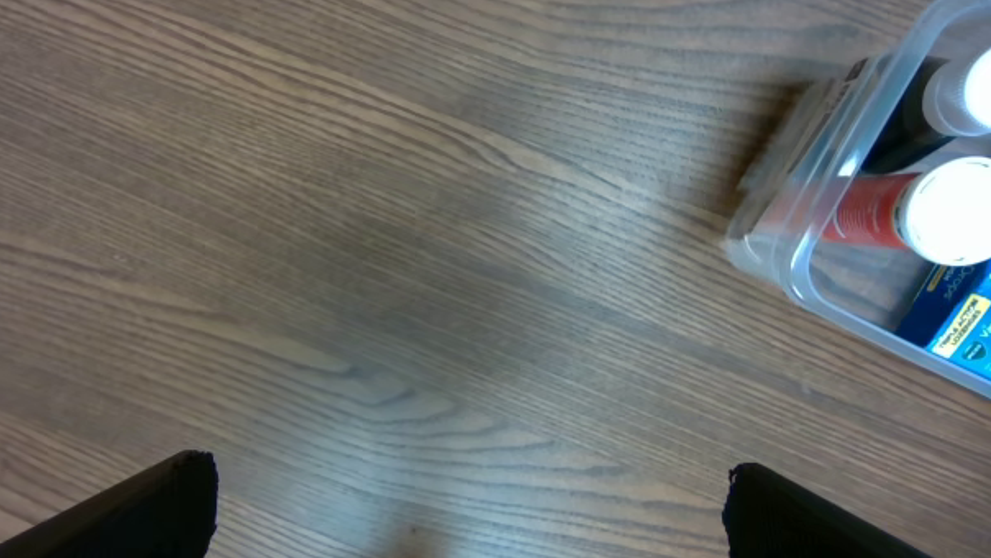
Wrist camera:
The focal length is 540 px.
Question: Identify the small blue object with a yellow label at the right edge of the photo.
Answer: It is a box of triple action lozenges.

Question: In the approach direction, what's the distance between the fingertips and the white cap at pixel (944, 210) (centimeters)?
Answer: About 9.7 centimetres.

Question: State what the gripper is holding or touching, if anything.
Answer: Nothing; the gripper is empty.

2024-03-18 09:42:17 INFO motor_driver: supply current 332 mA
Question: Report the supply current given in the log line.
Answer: 332 mA

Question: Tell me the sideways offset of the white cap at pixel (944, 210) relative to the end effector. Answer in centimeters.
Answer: Right: 15.6 centimetres.

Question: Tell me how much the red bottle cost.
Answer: I can't tell the red bottle's price from a photo.

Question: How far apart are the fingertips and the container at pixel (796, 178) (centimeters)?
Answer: About 25.1 centimetres.

